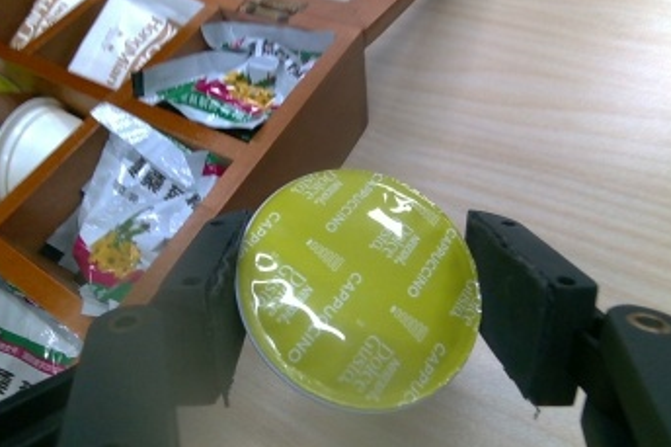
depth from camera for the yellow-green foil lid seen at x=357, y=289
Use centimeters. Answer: 8.3 cm from the camera.
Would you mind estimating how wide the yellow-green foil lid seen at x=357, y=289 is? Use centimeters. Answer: About 4.9 cm across.
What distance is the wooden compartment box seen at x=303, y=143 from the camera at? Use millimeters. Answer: Estimated at 150 mm.
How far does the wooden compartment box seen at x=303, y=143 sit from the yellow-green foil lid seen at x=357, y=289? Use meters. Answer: Best guess: 0.079 m.
